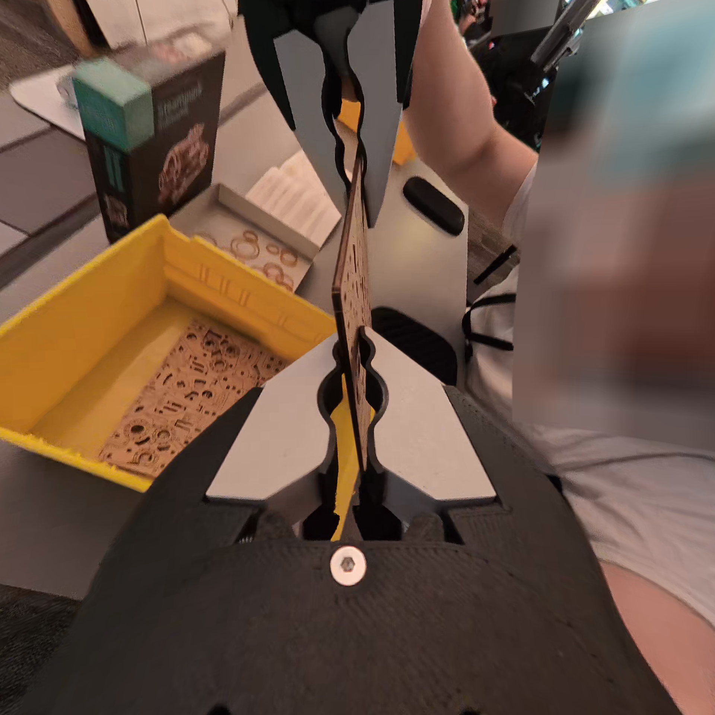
Distance from camera: which is greater, the point at (35, 669) or the point at (445, 127)? Answer: the point at (35, 669)
Can you see whether the point at (709, 696) or the point at (453, 291) is farther from the camera? Answer: the point at (453, 291)
What distance separates the point at (609, 634) from the camera? Answer: 46 mm
If I'm looking through this camera, how far away is the point at (346, 502)? Answer: 297 mm
From this vantage point, how far off is the point at (156, 340)? Answer: 328 mm
